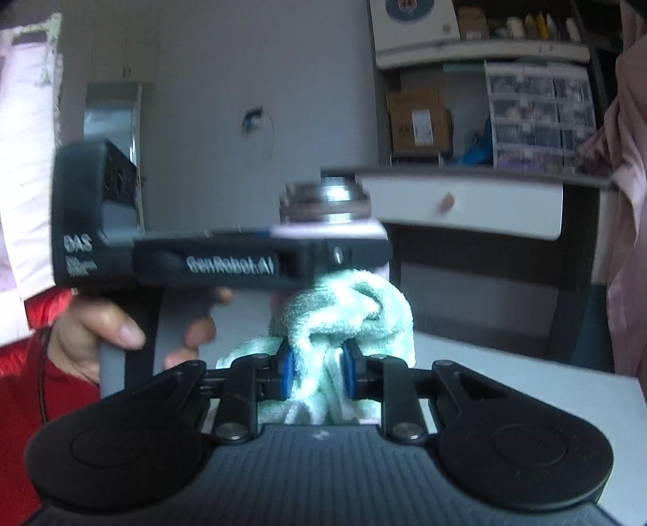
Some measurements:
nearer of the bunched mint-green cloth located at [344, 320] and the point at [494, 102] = the bunched mint-green cloth located at [344, 320]
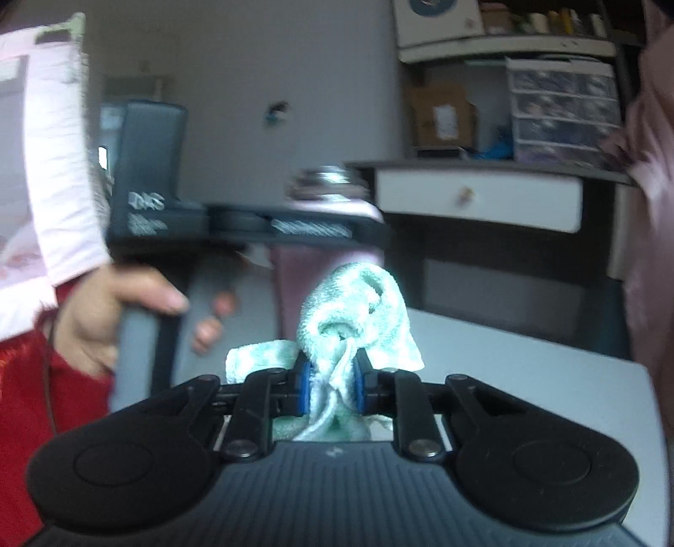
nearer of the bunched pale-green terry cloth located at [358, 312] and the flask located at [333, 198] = the bunched pale-green terry cloth
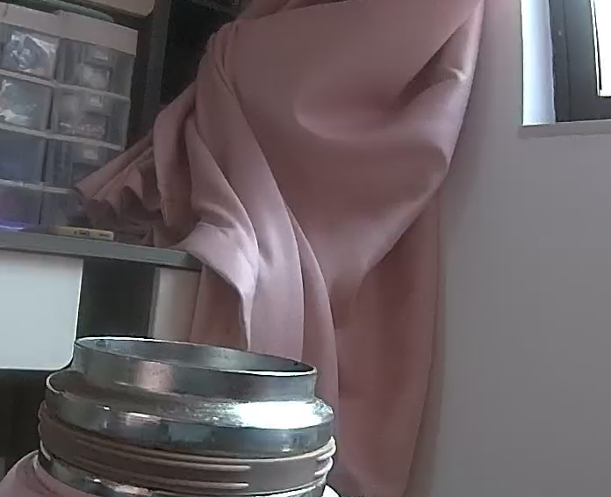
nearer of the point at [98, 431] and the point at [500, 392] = the point at [98, 431]
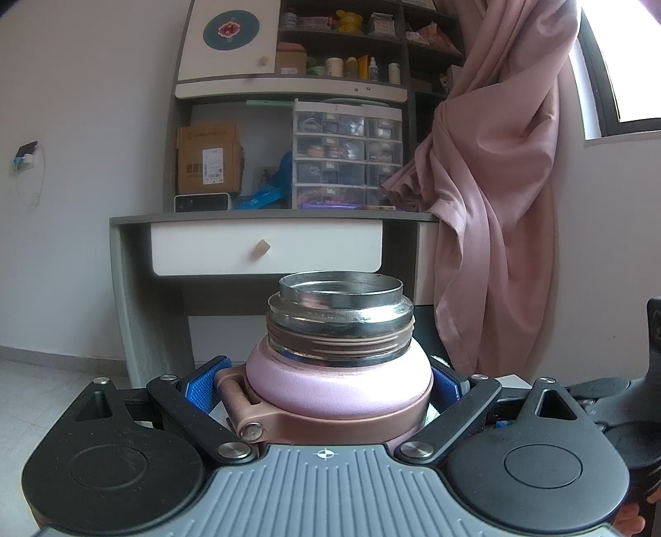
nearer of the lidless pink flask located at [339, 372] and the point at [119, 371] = the lidless pink flask located at [339, 372]
